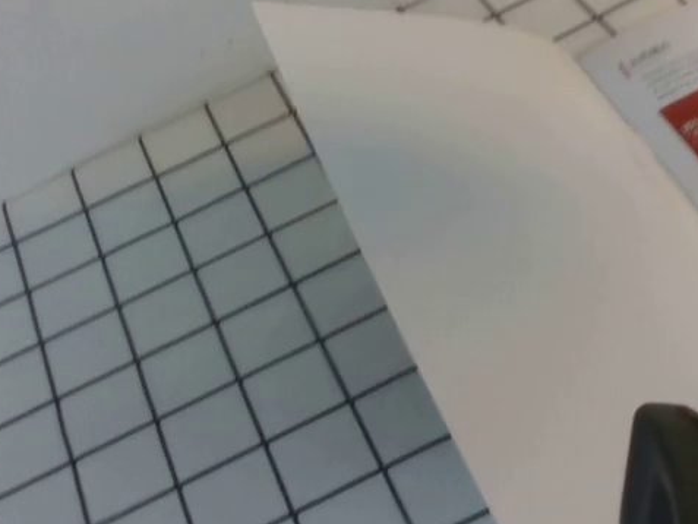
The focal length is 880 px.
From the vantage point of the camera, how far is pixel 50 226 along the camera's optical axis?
57.5 centimetres

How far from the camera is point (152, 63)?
54.6 centimetres

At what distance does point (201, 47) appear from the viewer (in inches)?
21.72

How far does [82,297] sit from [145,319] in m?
0.05

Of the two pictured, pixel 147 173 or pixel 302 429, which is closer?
pixel 302 429

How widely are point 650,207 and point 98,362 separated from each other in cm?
31.8

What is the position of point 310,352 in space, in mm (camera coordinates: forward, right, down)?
(483, -21, 49)

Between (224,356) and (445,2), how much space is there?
27.8 cm

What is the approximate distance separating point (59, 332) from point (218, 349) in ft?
0.35

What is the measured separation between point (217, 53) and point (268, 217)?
11.4 centimetres

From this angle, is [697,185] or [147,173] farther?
[147,173]

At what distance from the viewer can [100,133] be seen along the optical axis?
57.5cm

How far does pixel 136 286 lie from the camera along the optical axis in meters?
0.54

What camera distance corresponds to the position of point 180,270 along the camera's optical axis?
1.747ft

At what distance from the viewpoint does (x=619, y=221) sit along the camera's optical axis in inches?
17.61

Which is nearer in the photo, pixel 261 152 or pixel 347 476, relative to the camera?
pixel 347 476

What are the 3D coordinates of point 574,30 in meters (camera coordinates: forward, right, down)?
(0.548, 0.139, -0.144)

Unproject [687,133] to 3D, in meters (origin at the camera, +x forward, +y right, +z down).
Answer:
(0.486, 0.185, -0.070)

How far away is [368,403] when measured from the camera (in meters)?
0.46

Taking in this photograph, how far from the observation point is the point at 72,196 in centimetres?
58.3

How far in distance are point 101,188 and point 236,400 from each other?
189 mm
